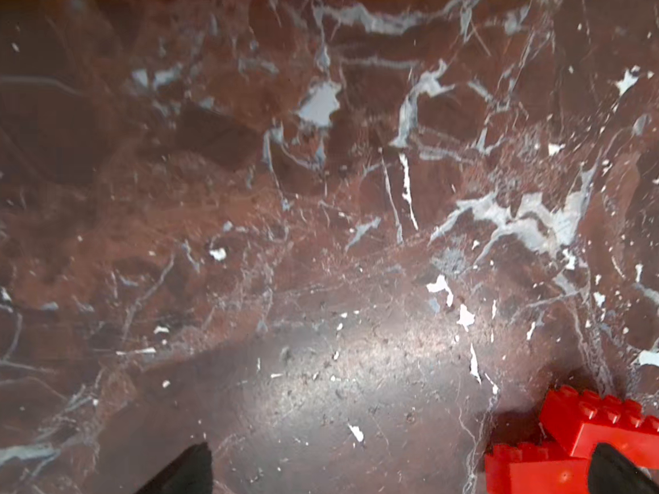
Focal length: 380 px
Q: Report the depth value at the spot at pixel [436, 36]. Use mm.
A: 169
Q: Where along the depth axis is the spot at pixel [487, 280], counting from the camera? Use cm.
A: 19.3
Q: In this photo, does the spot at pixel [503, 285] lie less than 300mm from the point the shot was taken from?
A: yep
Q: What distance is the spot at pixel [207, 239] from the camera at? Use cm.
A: 18.6
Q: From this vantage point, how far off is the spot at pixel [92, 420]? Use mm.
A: 202
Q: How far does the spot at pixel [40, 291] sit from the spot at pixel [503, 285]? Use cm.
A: 21.4
